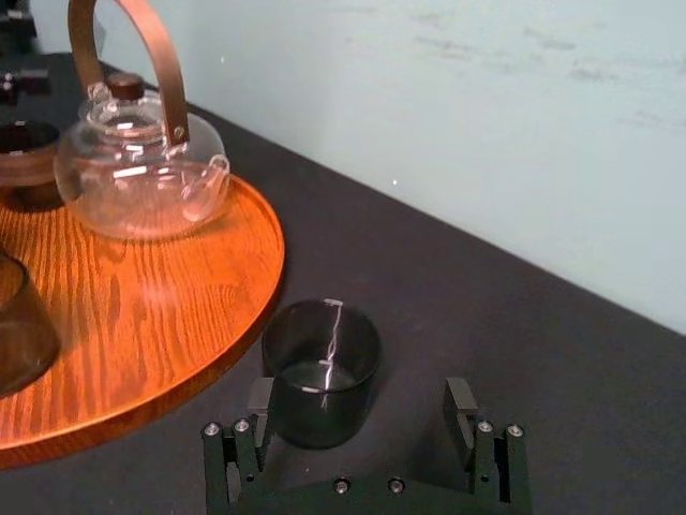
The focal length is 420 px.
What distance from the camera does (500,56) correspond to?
0.35 meters

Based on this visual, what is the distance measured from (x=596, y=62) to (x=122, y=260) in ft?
1.30

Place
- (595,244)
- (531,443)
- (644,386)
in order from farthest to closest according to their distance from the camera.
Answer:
(595,244) > (644,386) > (531,443)

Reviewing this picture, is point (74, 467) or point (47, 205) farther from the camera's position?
point (47, 205)

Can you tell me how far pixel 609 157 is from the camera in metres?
0.33

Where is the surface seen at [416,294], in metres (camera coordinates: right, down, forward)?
(0.058, 0.025, 0.348)

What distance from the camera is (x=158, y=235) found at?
1.154 ft

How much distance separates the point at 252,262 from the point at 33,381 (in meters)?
0.17

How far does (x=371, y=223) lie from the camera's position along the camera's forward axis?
0.42m

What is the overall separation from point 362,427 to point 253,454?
0.12m

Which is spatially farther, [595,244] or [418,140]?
[418,140]

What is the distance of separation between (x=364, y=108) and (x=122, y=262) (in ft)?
0.93

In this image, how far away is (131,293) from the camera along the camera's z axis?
315 mm

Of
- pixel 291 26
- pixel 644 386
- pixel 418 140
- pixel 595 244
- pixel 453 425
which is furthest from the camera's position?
pixel 291 26

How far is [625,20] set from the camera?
0.29 m

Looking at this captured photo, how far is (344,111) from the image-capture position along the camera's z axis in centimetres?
46.9

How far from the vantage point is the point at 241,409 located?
0.25m

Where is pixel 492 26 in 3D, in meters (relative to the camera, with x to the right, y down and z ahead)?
(0.119, -0.193, 0.340)

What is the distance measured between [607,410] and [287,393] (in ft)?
0.71

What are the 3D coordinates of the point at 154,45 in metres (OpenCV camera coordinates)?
(-0.128, -0.147, 0.281)

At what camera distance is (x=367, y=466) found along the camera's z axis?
0.23 metres

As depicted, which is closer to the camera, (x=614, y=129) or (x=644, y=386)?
(x=644, y=386)

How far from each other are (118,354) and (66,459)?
67mm
